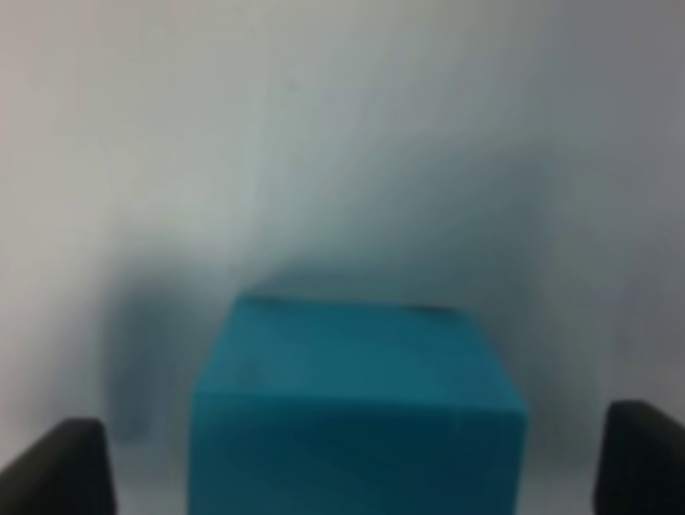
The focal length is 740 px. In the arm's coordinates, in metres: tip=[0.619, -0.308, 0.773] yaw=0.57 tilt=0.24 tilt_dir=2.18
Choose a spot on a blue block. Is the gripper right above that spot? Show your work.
Blue block: at (357, 427)
Going straight down, the gripper lands at: (338, 445)
Error right in the image ≈ 0.001 m
Error up in the image ≈ 0.014 m
Image right, in the arm's axes = (cos(yaw), sin(yaw)) = (cos(0.57), sin(0.57)) = (0.842, 0.540)
Image up, in the arm's axes = (-sin(yaw), cos(yaw)) = (-0.540, 0.842)
Move = error right × image right + error up × image up = 0.001 × (0.842, 0.540) + 0.014 × (-0.540, 0.842) = (-0.007, 0.012) m
Target = tip + move = (0.619, -0.308) + (-0.007, 0.012) = (0.612, -0.296) m
Distance to move = √((-0.007)² + 0.012²) = 0.014 m
Lined up (within 0.02 m)? 0.014 < 0.02, so yes
